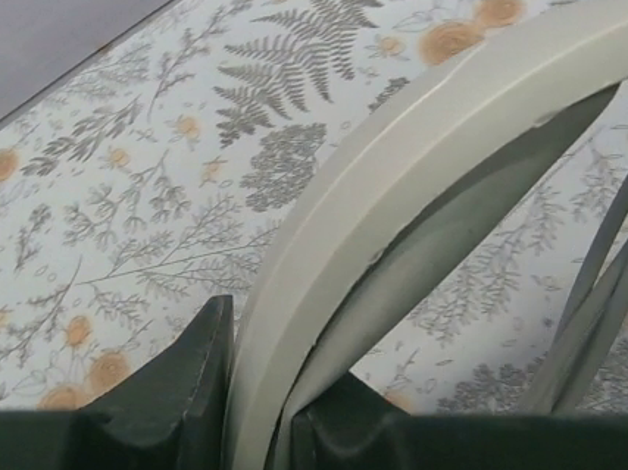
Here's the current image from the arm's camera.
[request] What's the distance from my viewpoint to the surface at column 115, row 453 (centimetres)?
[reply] 4.2 centimetres
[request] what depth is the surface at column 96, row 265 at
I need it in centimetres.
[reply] 39.6 centimetres
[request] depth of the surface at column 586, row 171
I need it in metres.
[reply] 0.358 metres
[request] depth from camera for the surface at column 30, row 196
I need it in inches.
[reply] 16.8 inches
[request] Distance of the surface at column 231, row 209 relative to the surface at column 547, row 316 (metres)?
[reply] 0.205 metres
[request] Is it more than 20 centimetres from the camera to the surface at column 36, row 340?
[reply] yes
